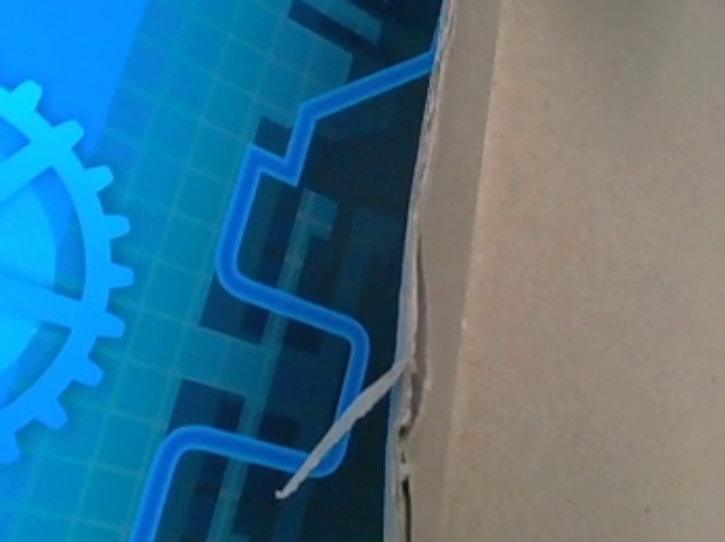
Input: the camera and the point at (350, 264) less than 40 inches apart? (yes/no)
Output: Yes.
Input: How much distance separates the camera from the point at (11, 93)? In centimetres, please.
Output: About 55.6 centimetres.
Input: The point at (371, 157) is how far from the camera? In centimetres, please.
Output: About 70.6 centimetres.
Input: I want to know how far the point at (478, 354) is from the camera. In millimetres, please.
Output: About 135 millimetres.
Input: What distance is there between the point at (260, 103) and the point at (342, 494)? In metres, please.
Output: About 0.321 metres.
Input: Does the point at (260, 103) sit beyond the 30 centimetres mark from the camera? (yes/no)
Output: Yes.
